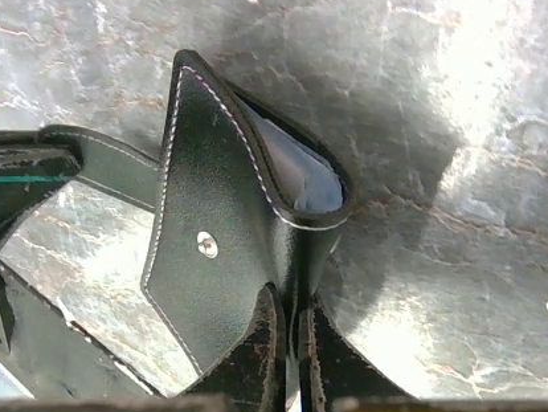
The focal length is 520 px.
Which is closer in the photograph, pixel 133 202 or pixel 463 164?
pixel 463 164

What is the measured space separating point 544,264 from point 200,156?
91mm

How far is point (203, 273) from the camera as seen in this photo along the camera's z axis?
0.533 ft

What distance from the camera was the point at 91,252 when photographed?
25.9cm

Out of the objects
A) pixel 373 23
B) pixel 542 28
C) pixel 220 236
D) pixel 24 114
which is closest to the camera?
pixel 542 28

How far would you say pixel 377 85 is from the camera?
12.9 centimetres

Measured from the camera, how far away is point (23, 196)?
188mm

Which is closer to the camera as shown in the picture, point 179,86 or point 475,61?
point 475,61

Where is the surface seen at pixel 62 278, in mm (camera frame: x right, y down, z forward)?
(-118, 41, 294)

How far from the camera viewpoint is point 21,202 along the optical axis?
0.619 ft

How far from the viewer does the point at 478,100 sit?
0.376ft

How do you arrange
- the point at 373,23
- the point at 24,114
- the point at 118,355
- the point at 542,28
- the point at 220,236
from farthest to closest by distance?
the point at 118,355 → the point at 24,114 → the point at 220,236 → the point at 373,23 → the point at 542,28

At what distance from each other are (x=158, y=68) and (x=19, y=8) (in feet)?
0.284

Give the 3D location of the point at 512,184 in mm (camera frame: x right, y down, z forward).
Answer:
(54, -5, 115)

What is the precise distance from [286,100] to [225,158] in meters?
0.031

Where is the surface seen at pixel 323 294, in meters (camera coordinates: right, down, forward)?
(0.016, 0.029, 0.165)

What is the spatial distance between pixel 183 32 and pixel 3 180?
0.078 metres

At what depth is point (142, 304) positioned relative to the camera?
245 mm

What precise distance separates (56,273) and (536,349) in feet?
0.841

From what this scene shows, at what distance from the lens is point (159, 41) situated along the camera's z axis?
176 mm

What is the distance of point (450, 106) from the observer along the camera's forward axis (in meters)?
0.119

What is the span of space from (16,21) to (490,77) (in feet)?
0.662

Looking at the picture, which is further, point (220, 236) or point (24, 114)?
point (24, 114)
